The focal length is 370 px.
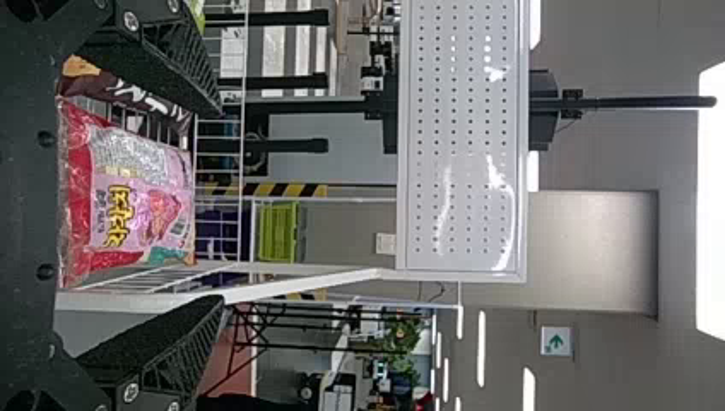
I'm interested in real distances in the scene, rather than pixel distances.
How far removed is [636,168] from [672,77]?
54.2 centimetres

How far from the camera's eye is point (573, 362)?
2.906m

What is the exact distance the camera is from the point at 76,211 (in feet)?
1.127

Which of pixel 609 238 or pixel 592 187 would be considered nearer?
pixel 609 238

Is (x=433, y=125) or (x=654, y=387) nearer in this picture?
(x=433, y=125)

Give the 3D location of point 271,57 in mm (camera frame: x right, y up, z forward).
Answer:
(-903, 1360, 3438)

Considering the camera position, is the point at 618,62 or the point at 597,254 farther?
the point at 618,62

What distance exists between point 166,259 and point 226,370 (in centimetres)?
257.3

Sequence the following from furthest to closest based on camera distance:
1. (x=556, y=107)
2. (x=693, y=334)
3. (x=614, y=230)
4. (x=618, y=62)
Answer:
(x=618, y=62) > (x=614, y=230) > (x=693, y=334) > (x=556, y=107)

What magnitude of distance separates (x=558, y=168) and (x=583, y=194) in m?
1.351

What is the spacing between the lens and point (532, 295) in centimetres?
211.8

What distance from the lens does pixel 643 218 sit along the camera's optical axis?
6.824ft

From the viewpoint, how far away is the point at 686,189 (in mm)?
1886

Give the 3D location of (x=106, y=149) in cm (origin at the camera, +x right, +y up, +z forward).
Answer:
(-27.3, 5.6, 38.4)

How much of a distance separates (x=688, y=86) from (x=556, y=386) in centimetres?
233.6

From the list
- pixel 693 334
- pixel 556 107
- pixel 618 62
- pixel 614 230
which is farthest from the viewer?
pixel 618 62

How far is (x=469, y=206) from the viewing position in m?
0.549

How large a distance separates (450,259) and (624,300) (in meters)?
2.069

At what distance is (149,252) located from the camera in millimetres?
452

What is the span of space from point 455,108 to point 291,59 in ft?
12.667

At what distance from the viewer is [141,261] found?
0.447 m

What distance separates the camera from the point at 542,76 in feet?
4.985

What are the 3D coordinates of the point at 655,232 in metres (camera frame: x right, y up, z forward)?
(1.620, -0.159, 2.071)
